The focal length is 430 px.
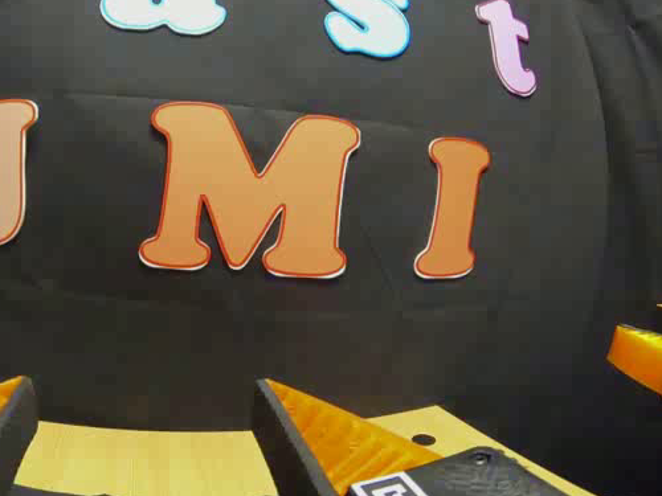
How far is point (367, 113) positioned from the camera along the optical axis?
84.1cm

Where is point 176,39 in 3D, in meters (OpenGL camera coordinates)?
(-0.273, 0.472, -0.703)

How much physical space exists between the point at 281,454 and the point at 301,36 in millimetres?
860

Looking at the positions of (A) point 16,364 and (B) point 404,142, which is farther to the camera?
(B) point 404,142

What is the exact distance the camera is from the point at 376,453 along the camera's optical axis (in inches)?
4.43

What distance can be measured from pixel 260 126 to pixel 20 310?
621 mm

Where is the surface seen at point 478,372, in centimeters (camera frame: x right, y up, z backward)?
(43.5, -37.4, -107.5)

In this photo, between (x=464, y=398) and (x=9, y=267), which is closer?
(x=9, y=267)

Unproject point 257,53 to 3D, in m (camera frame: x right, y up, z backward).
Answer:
(-0.118, 0.431, -0.750)

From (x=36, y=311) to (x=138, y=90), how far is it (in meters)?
0.535

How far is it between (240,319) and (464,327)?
561mm

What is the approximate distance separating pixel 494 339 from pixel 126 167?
3.348ft

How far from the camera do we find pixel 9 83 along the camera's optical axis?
0.572 m

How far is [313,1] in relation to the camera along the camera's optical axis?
78.5cm

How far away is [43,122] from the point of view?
0.614 metres

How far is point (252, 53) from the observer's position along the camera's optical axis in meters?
0.746

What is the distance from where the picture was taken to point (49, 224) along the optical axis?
2.115 feet

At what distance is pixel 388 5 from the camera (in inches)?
33.19

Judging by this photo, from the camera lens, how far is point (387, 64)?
0.853 metres

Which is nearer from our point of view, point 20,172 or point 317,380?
point 20,172

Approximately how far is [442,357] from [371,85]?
28.32 inches
